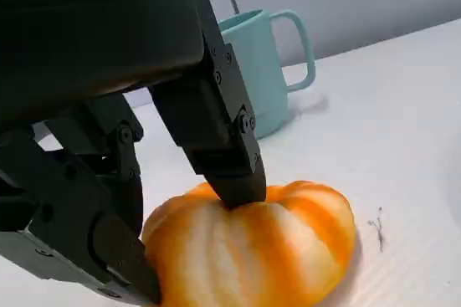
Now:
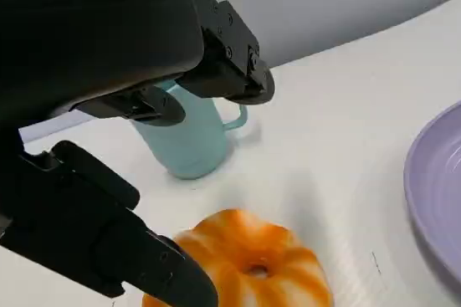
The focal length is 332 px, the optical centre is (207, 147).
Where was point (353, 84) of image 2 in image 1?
[441, 57]
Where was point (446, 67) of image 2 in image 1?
out of view
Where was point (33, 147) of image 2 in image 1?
hidden
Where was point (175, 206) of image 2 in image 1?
hidden
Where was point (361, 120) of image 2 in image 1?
[452, 85]
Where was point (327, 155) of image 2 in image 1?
[409, 117]
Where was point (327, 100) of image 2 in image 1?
[408, 73]
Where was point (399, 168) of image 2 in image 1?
out of view
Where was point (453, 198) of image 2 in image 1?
out of view
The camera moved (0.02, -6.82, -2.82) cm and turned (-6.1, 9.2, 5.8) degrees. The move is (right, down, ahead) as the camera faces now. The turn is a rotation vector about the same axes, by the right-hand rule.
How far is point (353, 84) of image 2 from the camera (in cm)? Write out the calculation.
In image 1: (441, 57)
Lens distortion: small
With the camera's turn undone = (441, 57) rotated by (6.1, -9.2, -5.8) degrees = (365, 8)
Parallax in y = 8 - 84 = -76 px
Pixels from centre = 8 - 147 = -139 px
Depth = (focal length * move down - pixels from centre * move ahead) / parallax = (332 * (-6.82) - (-139) * (-2.82)) / (-76) = (-2264.24 - 391.98) / (-76) = -2656.22 / (-76) = 35.0 cm
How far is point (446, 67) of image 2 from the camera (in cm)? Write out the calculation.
In image 1: out of view, so can't triangulate
Depth by eye: about 31.5 cm
